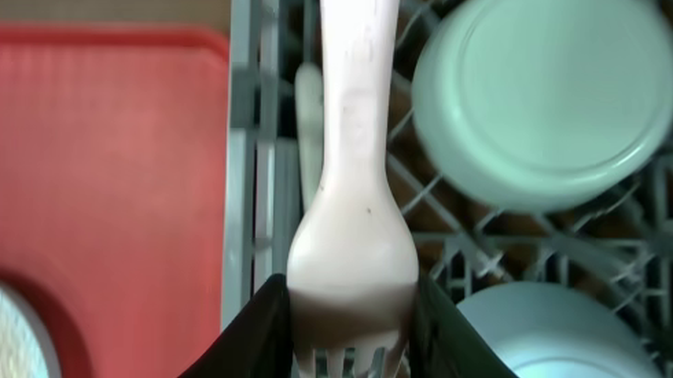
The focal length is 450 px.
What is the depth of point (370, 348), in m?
0.089
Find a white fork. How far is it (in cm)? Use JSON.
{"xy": [352, 263], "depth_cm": 8.6}
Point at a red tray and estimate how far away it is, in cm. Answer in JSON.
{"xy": [72, 114], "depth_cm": 32.1}
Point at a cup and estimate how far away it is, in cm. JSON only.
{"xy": [548, 80], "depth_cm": 18.5}
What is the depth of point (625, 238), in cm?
25.3
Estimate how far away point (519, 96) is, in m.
0.186
